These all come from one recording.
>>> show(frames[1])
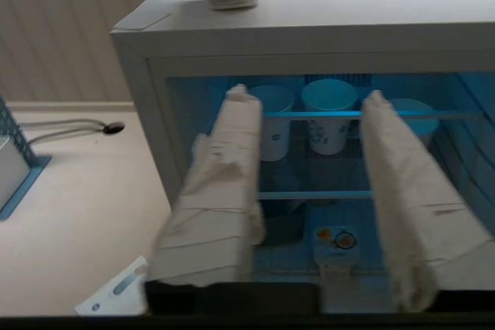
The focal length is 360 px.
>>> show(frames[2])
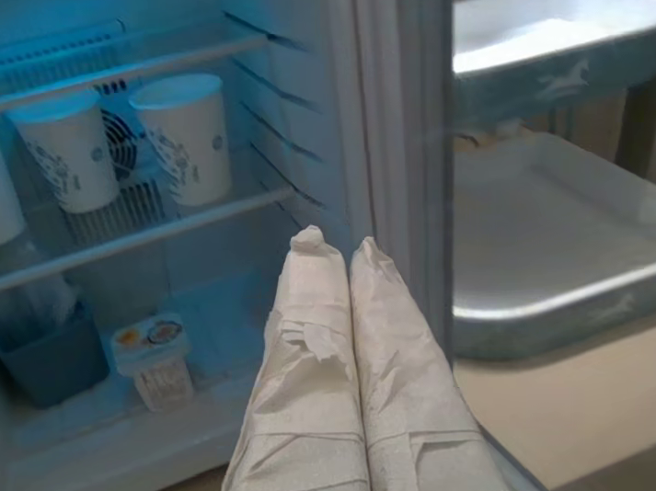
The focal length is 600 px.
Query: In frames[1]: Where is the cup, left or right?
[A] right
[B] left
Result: A
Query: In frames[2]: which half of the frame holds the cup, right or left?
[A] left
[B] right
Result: A
